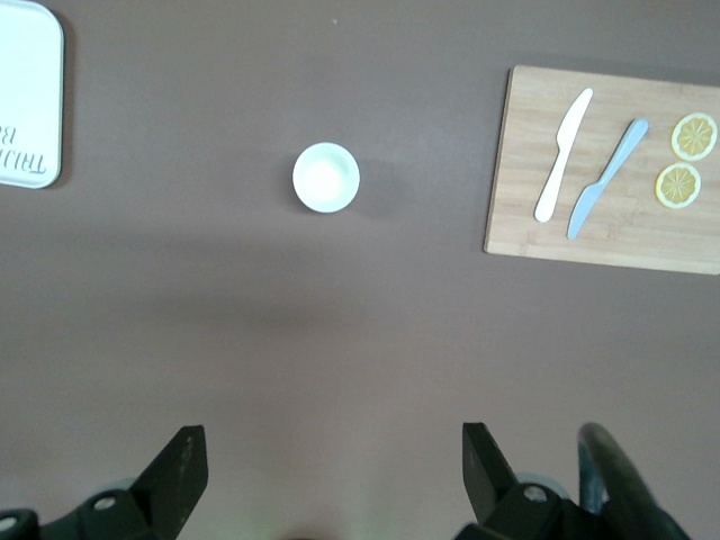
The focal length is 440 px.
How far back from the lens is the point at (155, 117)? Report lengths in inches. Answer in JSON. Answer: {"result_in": 21.9}
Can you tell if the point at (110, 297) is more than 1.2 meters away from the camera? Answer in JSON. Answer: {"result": false}
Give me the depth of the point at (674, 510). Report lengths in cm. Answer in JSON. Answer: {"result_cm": 67.2}
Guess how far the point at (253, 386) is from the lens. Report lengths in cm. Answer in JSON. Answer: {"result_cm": 62.3}
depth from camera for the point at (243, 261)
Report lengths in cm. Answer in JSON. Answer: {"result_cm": 59.1}
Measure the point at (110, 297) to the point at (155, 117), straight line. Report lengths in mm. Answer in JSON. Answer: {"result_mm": 251}
